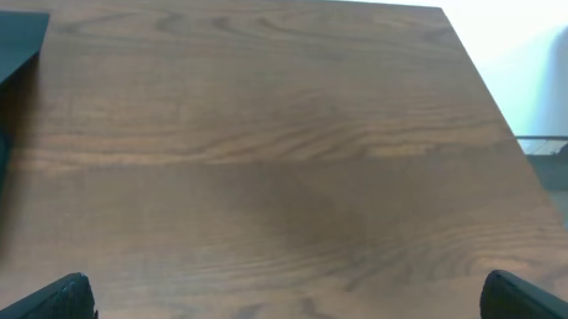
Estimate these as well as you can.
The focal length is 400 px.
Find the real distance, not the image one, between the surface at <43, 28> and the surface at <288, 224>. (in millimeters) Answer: approx. 458 millimeters
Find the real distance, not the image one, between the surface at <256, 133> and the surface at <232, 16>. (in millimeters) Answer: approx. 242 millimeters
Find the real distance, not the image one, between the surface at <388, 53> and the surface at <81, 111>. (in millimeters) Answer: approx. 498 millimeters
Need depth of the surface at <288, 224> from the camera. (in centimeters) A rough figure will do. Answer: approx. 49 centimeters
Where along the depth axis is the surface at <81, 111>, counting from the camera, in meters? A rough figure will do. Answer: approx. 0.52 meters
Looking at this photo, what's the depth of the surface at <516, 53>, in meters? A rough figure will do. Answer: approx. 0.96 meters
